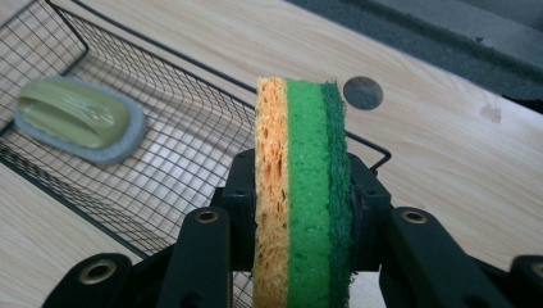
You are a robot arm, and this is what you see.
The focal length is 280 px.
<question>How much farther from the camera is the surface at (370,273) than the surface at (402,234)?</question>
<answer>202 millimeters</answer>
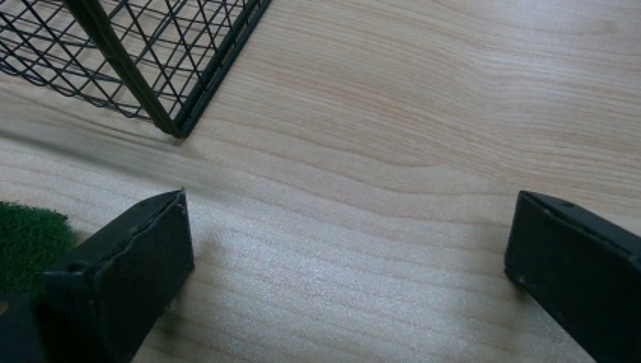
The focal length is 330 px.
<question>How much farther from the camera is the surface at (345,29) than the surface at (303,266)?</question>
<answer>45 millimeters</answer>
